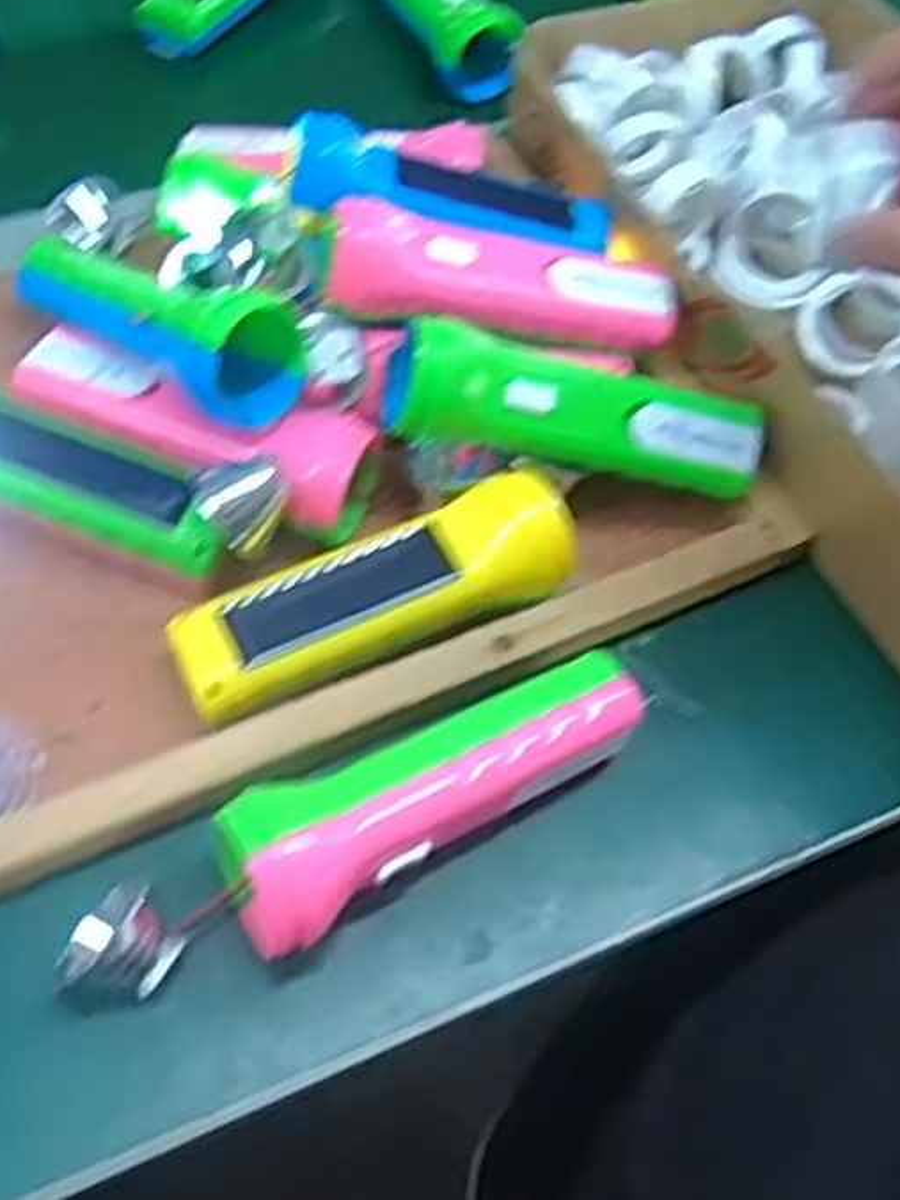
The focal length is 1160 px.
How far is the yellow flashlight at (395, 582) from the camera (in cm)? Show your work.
Edge pixels: (184, 682), (572, 514)
Physical span ~ 16.5 cm
Span in the image = sqrt((572 - 184)**2 + (682 - 514)**2) = 423 px
Distance from the camera = focal length * physical span / span in the image = 1160 * 16.5 / 423 = 45.2 cm
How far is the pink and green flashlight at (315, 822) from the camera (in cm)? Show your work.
Edge pixels: (74, 988), (609, 649)
Physical span ~ 21.5 cm
Span in the image = sqrt((609 - 74)**2 + (988 - 649)**2) = 633 px
Distance from the camera = focal length * physical span / span in the image = 1160 * 21.5 / 633 = 39.4 cm
